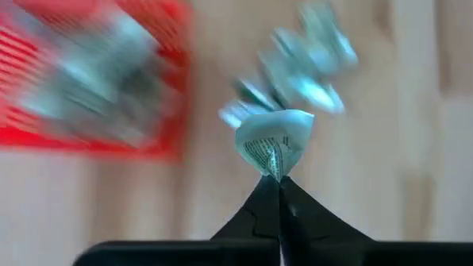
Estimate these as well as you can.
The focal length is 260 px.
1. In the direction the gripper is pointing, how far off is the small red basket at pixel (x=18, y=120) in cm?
9.5 cm.
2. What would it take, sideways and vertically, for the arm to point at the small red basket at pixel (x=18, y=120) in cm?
19.5 cm left, 0.6 cm up.
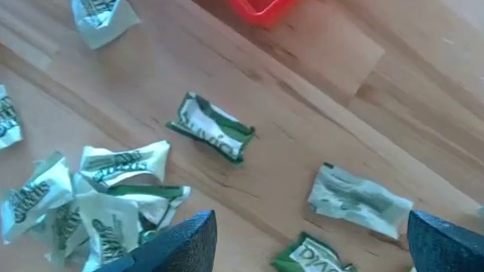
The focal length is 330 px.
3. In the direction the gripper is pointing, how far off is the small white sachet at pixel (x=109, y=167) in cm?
8.6 cm.
